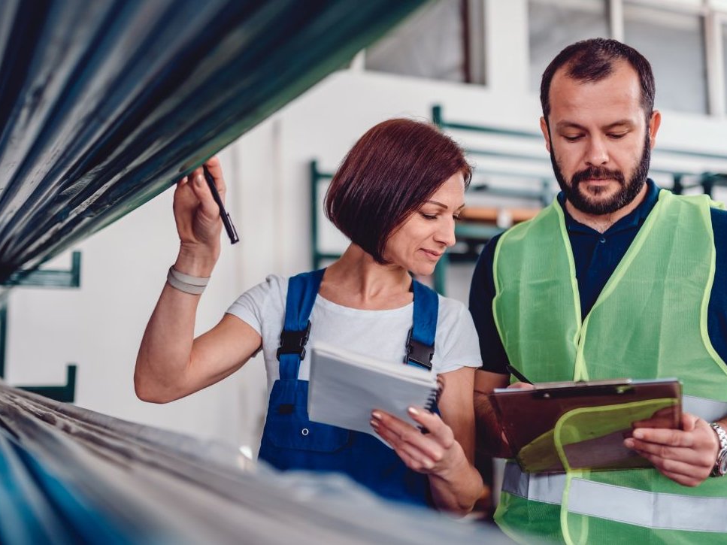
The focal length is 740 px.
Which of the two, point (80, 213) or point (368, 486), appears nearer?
point (80, 213)

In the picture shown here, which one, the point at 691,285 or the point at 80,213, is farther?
the point at 691,285

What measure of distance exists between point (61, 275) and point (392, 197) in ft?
2.49

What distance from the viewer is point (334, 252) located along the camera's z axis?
185 inches

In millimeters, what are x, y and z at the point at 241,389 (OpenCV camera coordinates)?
(-716, 686, 4403)

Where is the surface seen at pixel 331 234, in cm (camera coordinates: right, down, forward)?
(-21, -25, 488)

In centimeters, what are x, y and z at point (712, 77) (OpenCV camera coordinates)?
(293, -164, 617)

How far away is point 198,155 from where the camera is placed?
608mm

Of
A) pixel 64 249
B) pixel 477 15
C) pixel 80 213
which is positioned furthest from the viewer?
pixel 477 15

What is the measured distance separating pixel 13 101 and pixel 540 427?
877mm

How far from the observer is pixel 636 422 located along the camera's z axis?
3.60 feet

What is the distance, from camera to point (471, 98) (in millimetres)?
5384

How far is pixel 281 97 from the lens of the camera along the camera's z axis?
1.62ft

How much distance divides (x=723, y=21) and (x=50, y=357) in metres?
5.81

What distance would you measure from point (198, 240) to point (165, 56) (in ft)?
2.15

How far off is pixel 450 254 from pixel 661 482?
3689 mm

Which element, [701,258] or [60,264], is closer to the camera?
[701,258]

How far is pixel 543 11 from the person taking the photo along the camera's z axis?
5.74m

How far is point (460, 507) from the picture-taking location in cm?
123

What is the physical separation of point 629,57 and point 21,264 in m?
1.20

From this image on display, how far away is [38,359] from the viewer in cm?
408

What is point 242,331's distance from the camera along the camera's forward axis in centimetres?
132

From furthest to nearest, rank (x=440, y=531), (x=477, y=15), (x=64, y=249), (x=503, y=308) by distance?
(x=477, y=15)
(x=503, y=308)
(x=64, y=249)
(x=440, y=531)
